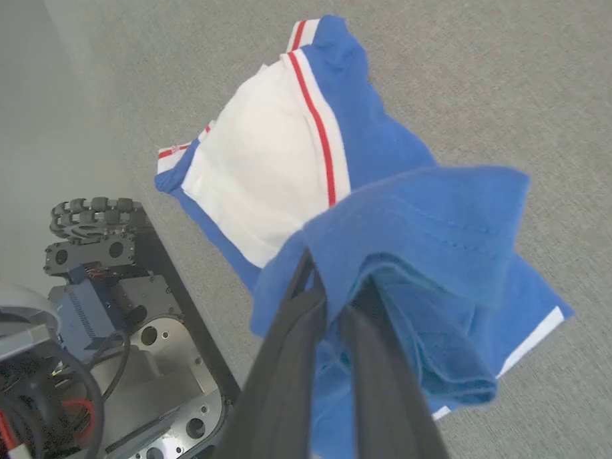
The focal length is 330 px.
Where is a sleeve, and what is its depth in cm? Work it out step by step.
Location: (252, 171)
Endpoints: (189, 214), (374, 88)
Apparent size = √((374 - 189)² + (214 - 88)²) = 224 px
True size ≈ 16.3 cm
Distance = focal length · true size / apparent size = 330 · 16.3 / 224 = 24.0 cm
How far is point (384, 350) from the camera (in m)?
0.066
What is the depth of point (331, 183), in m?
0.211
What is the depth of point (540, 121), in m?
0.214
